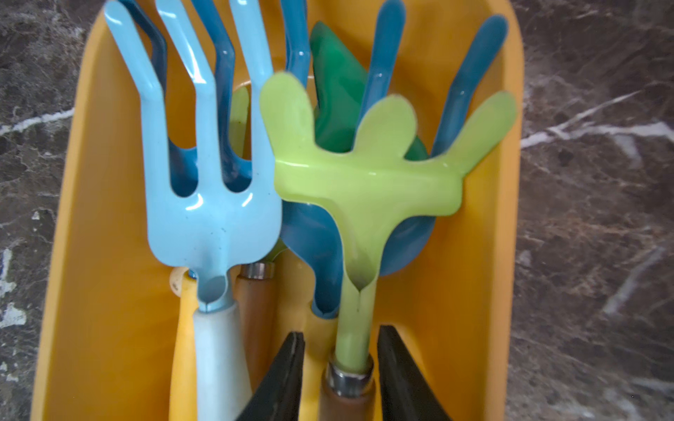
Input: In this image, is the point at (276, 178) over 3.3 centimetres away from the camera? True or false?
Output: True
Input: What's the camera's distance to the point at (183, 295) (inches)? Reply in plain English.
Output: Relative to the camera, the point at (183, 295) sits at a depth of 4.5 inches.
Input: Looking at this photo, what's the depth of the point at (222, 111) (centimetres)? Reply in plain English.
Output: Measured from the camera, the point at (222, 111) is 10.3 centimetres away.
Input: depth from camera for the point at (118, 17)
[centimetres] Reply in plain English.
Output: Looking through the camera, the point at (118, 17) is about 8.9 centimetres away.
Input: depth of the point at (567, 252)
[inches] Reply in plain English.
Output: The camera sees the point at (567, 252) at a depth of 5.0 inches.
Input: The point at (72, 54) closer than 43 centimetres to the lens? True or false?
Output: True
